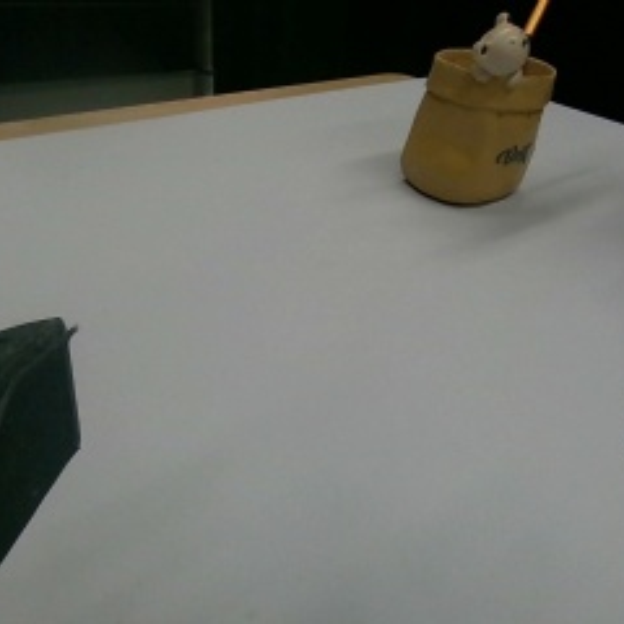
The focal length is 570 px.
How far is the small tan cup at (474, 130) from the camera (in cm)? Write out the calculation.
Actual span ≈ 7.2 cm
Endpoints: (451, 201), (492, 78)
Span in pixels = √((492 - 451)² + (201 - 78)²) = 130 px
Depth = focal length · actual span / span in pixels = 570 · 7.2 / 130 = 31.6 cm
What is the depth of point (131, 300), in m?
0.249
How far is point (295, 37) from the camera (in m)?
1.719
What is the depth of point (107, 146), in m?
0.393
